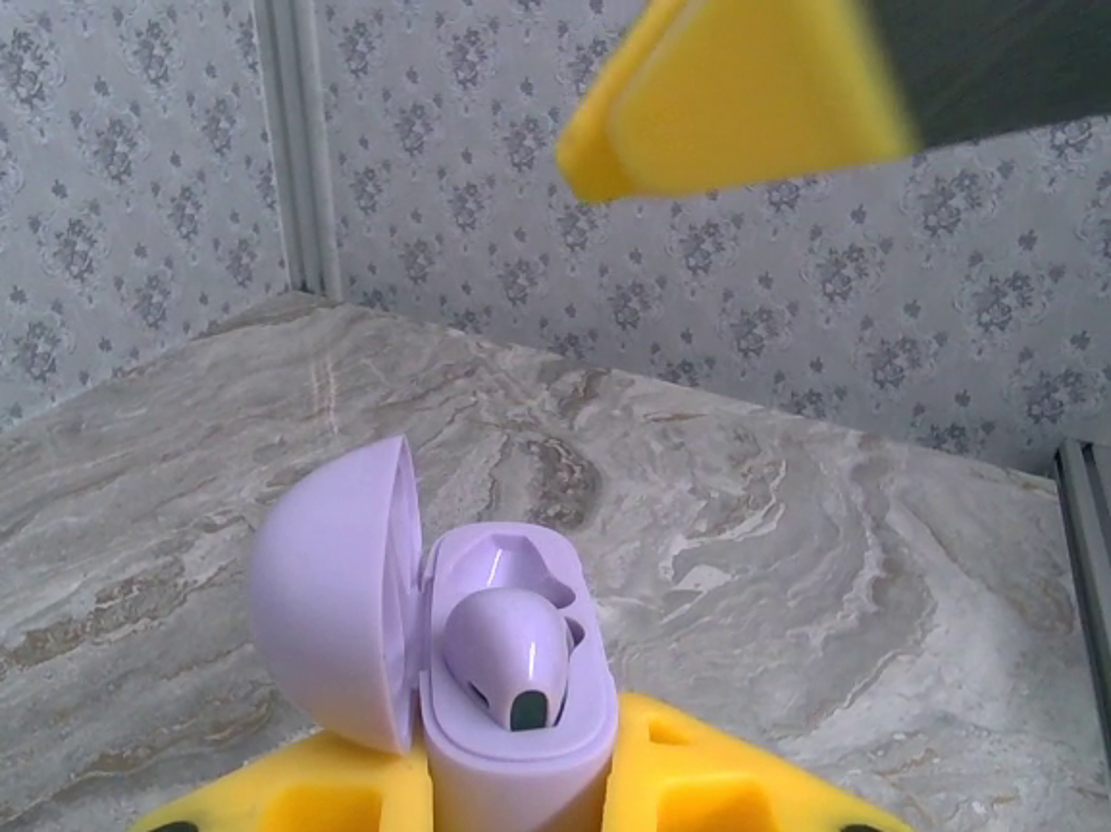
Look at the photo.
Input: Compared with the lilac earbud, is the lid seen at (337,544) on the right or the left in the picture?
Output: left
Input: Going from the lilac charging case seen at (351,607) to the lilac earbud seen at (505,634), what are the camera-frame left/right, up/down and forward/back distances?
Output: 1.3 cm right, then 0.4 cm down, then 0.6 cm forward
